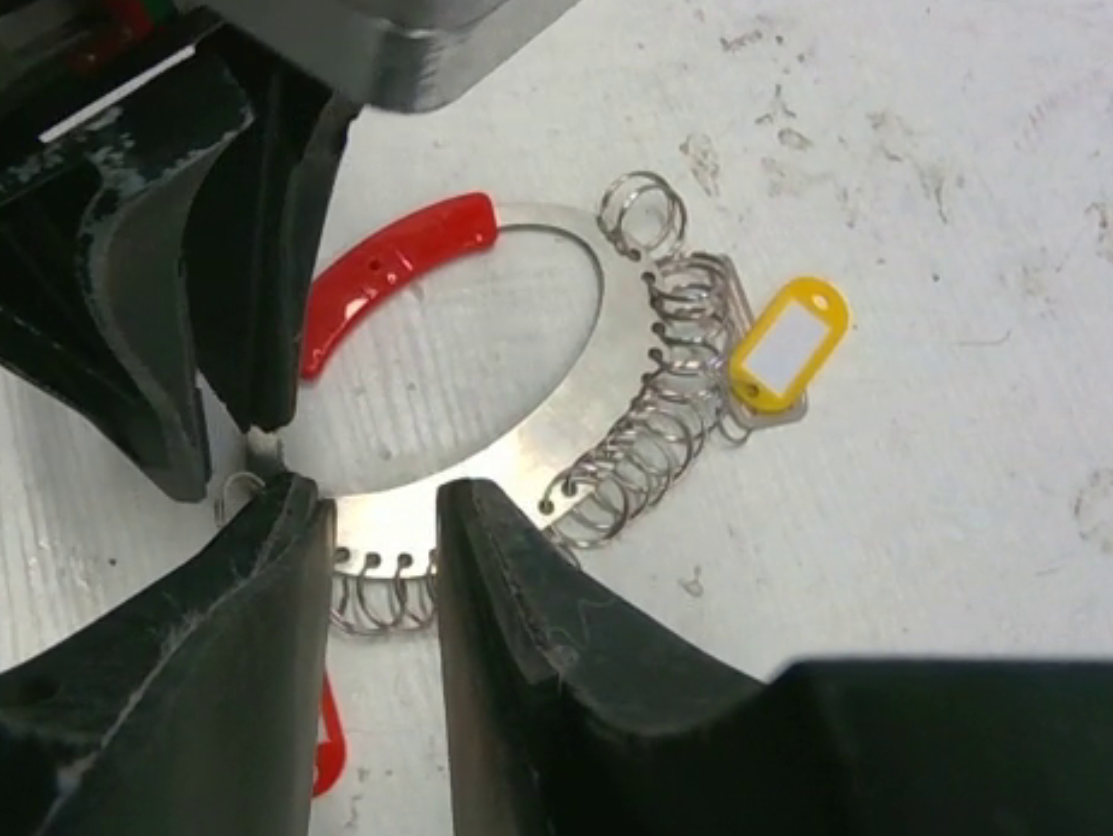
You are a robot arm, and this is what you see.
Would a 0.04 metres slot accommodate the yellow tag at (803, 324) widthwise? Return a boolean.
Answer:
true
what is distance of the yellow tag at (803, 324) to the camera
Answer:
From where the picture was taken, the yellow tag at (803, 324) is about 0.304 metres away.
